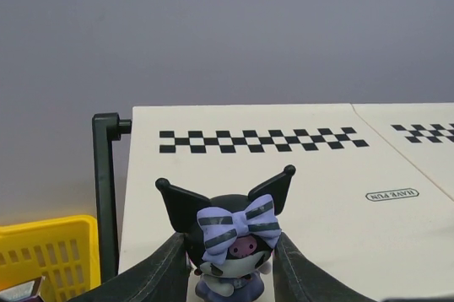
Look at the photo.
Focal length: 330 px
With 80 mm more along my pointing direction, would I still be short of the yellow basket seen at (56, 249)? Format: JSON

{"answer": true}

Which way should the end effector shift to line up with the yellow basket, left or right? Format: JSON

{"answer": "left"}

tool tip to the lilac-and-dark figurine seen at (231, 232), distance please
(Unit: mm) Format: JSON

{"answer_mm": 33}

